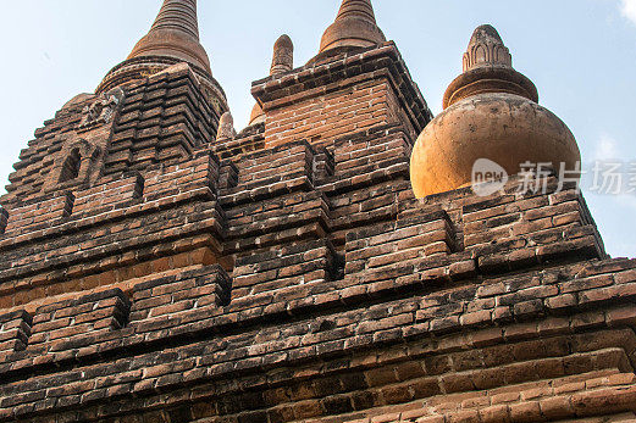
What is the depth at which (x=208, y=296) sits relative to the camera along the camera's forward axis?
6.08 m

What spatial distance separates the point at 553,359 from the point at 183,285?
235 cm

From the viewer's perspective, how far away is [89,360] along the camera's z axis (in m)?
6.03

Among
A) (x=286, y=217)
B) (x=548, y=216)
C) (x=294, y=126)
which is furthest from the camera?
(x=294, y=126)

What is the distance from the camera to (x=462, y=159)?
20.6ft

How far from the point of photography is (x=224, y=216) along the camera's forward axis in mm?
7582

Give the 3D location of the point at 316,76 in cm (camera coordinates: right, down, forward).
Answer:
(-1, -138, 1028)

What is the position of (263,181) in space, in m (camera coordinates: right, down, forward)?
(-0.42, -0.24, 7.79)

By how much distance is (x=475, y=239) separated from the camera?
5696 mm

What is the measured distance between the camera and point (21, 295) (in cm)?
763

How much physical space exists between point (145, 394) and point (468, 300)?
1815mm

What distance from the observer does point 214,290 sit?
6.11m

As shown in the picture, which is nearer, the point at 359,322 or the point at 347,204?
the point at 359,322

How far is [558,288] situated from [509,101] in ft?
5.85

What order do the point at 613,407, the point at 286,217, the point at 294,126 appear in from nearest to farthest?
the point at 613,407
the point at 286,217
the point at 294,126

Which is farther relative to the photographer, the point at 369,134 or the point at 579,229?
the point at 369,134

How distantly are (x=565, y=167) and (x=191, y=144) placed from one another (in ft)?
26.9

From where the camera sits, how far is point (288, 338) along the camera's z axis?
17.7 feet

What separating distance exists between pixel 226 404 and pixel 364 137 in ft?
11.0

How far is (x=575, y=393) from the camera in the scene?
474cm

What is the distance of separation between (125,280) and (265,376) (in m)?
2.43

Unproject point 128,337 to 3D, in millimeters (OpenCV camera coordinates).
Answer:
(-1123, 747, 5981)

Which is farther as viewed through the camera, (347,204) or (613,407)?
(347,204)
